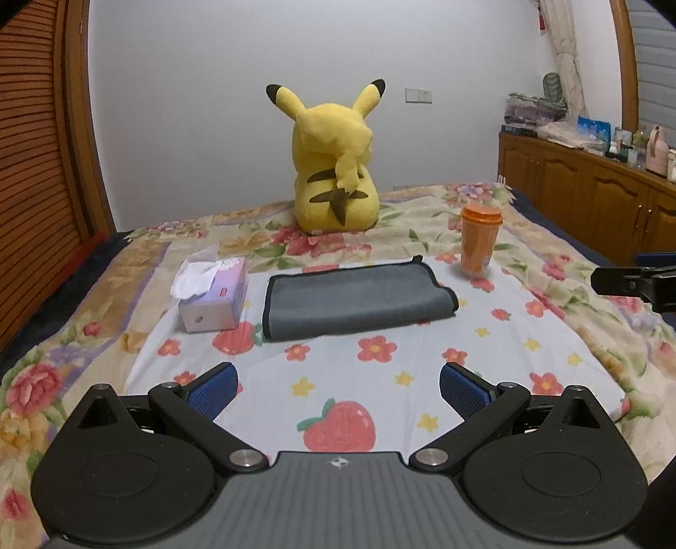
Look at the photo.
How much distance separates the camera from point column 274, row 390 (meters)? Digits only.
0.362
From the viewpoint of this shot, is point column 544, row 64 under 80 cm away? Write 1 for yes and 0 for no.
0
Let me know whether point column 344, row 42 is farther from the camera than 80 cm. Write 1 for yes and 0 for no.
1
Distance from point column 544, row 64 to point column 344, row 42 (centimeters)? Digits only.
140.9
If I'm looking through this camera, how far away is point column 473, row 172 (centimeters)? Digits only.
182.4
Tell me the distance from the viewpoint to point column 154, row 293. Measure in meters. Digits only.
0.593
